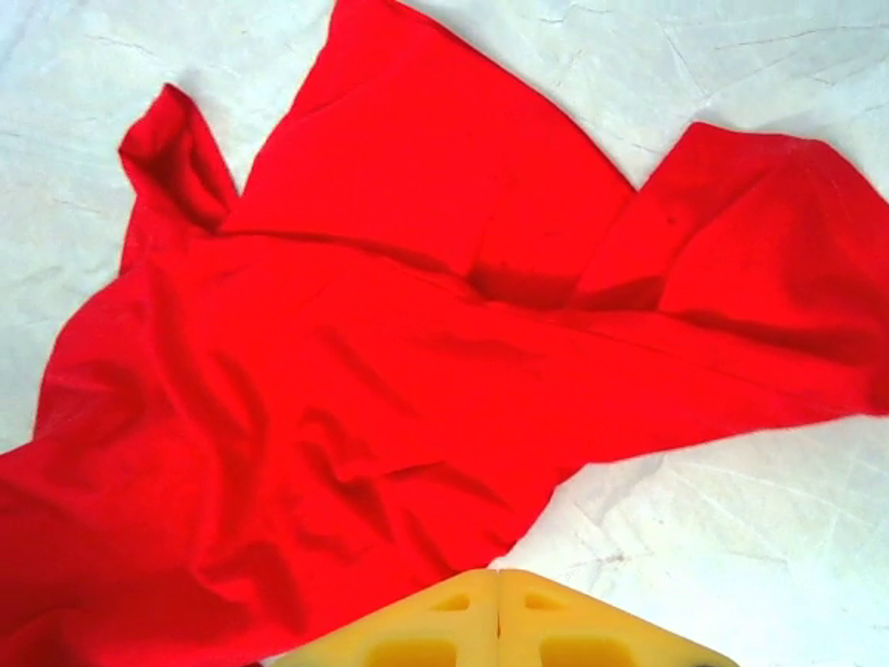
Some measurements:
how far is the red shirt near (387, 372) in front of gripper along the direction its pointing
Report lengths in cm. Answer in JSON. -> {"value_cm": 19.3}
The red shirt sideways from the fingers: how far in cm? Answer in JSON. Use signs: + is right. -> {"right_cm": -5.0}
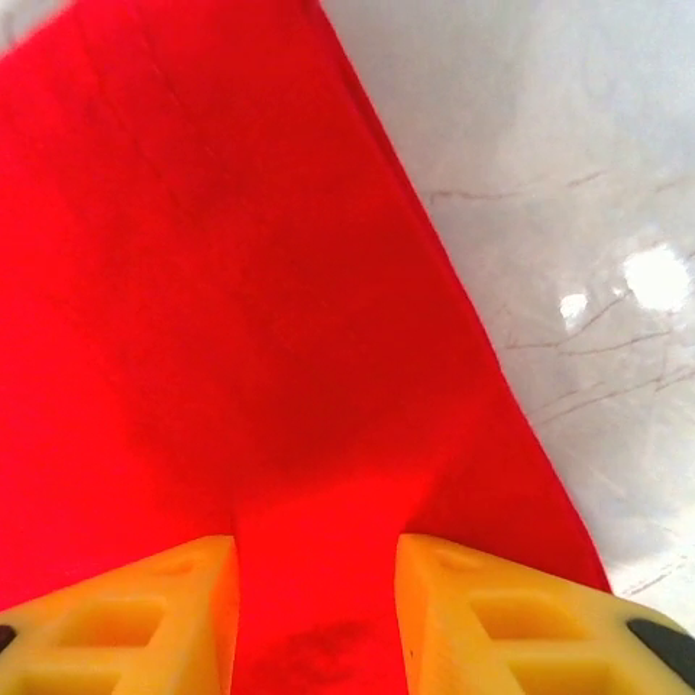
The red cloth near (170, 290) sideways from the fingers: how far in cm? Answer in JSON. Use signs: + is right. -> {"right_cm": -2.0}
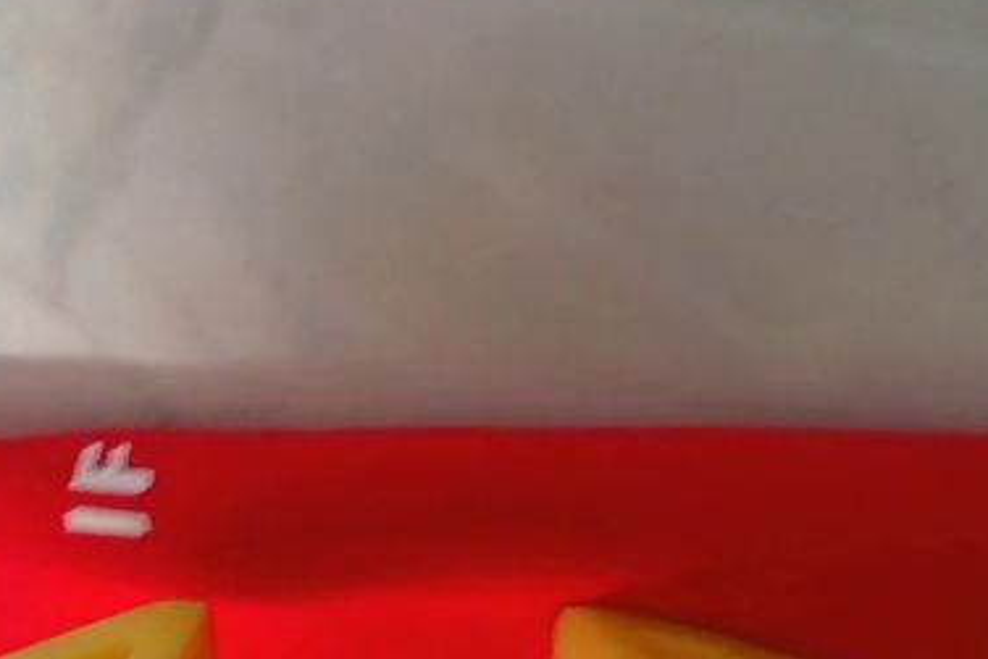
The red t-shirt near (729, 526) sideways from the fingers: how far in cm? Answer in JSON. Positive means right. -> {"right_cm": 2.4}
